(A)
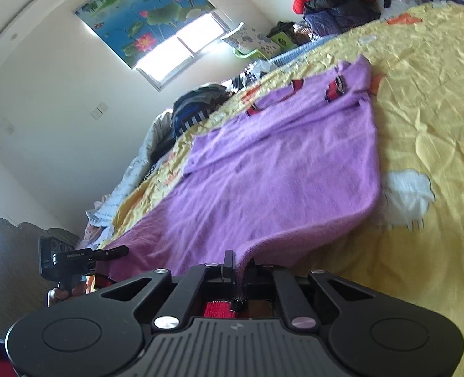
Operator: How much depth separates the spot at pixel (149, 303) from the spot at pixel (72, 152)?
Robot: The spot at pixel (72, 152) is farther by 1.91m.
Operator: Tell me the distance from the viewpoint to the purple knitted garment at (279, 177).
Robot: I'd say 0.29m.
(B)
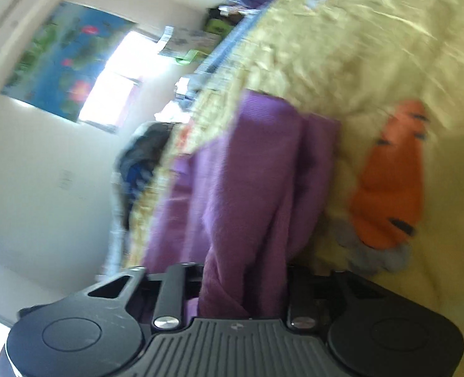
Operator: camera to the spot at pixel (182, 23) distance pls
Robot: About 2.09m.
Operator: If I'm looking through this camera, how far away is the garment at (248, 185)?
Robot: The camera is 0.10m from the garment at (248, 185).
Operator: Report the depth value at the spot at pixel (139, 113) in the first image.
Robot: It's roughly 2.18m from the lens.
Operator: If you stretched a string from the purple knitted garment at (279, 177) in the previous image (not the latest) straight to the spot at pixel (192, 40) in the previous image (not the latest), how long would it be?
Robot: ~2.59m
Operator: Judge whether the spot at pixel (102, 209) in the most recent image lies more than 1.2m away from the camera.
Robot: yes
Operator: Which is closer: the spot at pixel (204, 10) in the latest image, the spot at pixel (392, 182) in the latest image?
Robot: Pretty sure it's the spot at pixel (392, 182) in the latest image.
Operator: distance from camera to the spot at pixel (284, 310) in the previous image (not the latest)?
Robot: I'd say 0.06m.
